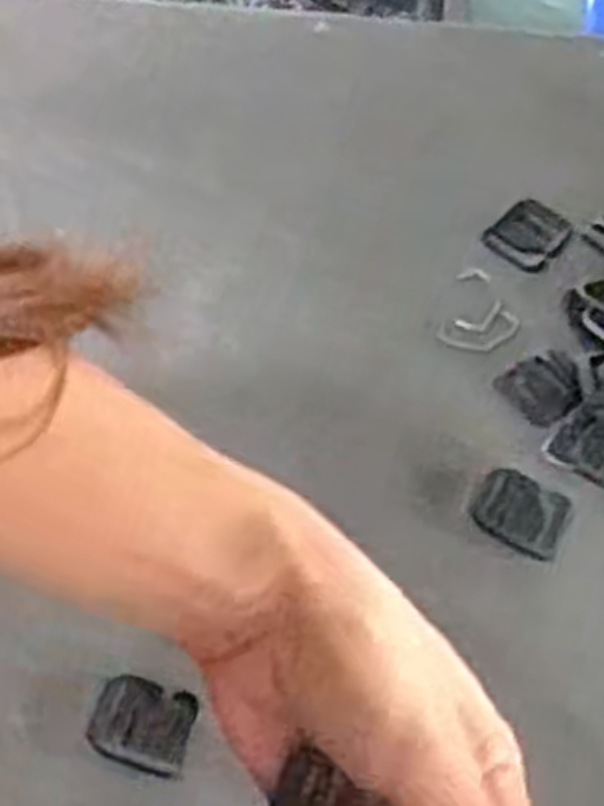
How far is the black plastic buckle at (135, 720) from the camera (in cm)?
42.3
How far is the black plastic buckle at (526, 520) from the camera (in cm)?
47.5
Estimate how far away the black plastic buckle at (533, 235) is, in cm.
55.9
